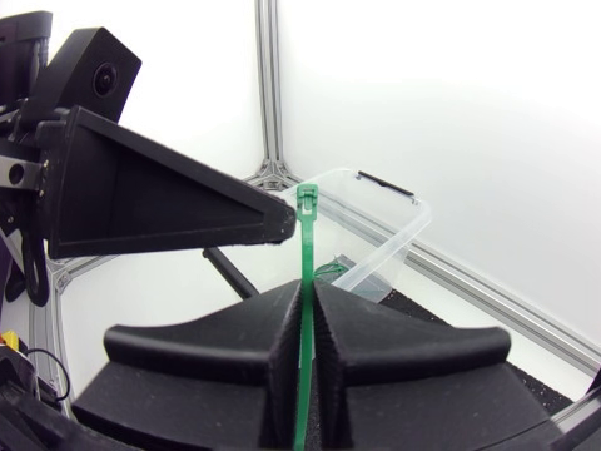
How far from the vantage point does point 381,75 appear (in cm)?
46.6

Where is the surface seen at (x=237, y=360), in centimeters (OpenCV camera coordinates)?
(-0.9, 2.0, 3.8)

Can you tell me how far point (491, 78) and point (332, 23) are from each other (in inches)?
13.71

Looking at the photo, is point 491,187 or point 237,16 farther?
point 237,16

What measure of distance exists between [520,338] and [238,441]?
55.1 centimetres

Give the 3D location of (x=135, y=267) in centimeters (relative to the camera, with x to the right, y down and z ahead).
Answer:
(-37.3, 9.9, 56.6)

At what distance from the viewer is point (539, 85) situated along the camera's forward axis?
0.257m

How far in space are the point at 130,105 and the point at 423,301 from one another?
723 millimetres

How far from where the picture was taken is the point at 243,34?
0.593 metres

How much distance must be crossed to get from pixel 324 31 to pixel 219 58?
264 mm

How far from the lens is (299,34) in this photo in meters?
0.564

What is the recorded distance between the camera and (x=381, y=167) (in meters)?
0.564

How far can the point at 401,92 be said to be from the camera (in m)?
0.452

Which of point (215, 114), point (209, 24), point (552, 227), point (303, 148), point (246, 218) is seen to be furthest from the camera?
point (303, 148)

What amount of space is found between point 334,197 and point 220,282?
272mm

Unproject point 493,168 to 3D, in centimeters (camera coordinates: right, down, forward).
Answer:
(31.1, -8.9, 37.6)

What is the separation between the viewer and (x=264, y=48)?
621 mm

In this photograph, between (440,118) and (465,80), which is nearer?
(465,80)

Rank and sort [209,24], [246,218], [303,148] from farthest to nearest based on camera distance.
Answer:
1. [303,148]
2. [209,24]
3. [246,218]

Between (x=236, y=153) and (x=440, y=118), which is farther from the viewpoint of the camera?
(x=236, y=153)

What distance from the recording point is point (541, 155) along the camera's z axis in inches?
11.80

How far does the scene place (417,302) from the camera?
18.54 inches

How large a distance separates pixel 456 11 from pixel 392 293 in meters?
0.492
